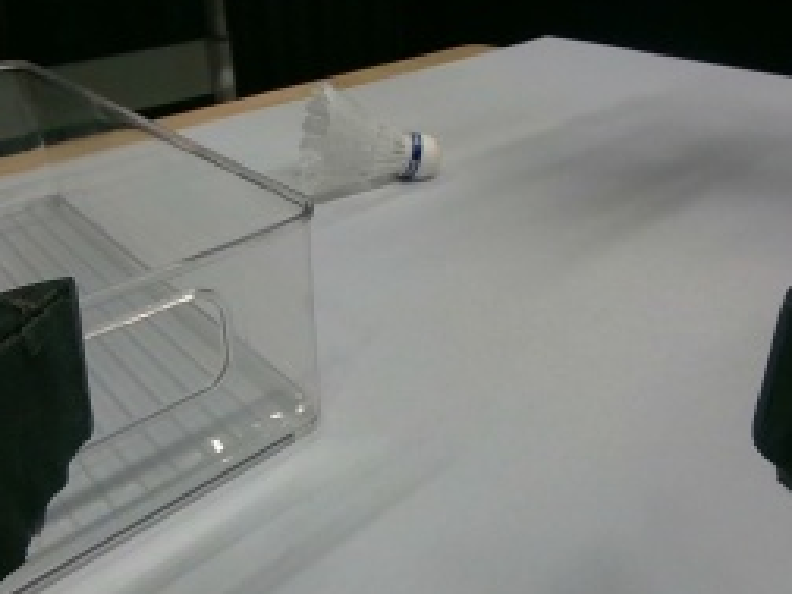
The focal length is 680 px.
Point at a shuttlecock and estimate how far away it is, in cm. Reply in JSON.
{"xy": [359, 152], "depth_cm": 37.5}
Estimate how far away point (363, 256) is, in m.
0.326
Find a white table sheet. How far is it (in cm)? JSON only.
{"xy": [526, 507], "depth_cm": 19.9}
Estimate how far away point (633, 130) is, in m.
0.472
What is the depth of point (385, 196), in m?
0.384
